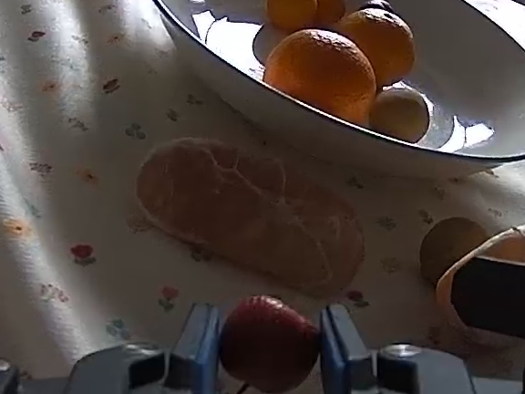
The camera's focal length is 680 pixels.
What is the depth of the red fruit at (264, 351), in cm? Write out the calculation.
Real span ≈ 1.9 cm
Edge pixels: (247, 387), (288, 305)
Span in the image = √((288 − 247)² + (387 − 305)²) = 92 px
Distance = focal length × real span ÷ span in the image = 680 × 1.9 ÷ 92 = 14.0 cm
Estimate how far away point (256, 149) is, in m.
0.261
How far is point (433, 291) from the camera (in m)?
0.231
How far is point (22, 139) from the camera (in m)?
0.223
